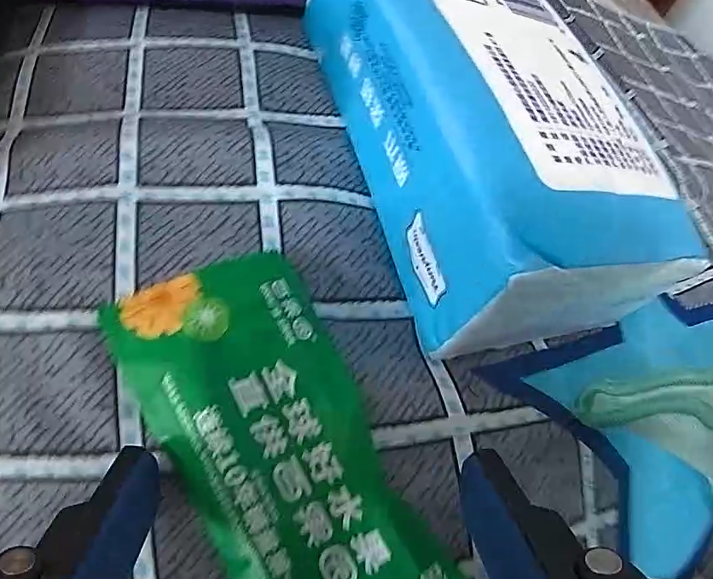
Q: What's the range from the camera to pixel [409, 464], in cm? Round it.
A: 13 centimetres
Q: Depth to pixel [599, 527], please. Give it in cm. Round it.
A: 14 centimetres
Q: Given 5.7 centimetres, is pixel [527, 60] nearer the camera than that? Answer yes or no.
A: No
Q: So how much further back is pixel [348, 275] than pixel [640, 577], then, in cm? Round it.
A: 9 centimetres
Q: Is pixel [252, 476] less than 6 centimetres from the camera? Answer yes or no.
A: No
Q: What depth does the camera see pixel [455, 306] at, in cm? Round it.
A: 13 centimetres
